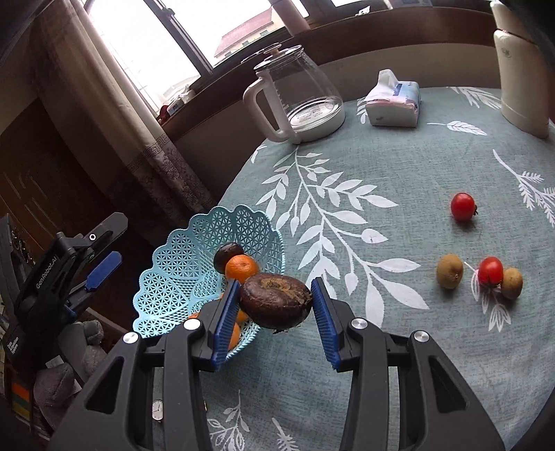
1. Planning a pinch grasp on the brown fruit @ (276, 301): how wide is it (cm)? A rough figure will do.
4 cm
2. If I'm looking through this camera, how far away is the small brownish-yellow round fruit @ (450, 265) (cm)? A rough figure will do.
13 cm
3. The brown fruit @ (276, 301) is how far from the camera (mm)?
101 mm
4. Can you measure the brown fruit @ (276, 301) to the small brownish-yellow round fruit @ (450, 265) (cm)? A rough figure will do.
14 cm
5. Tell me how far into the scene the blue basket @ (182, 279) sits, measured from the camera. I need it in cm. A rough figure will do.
29 cm
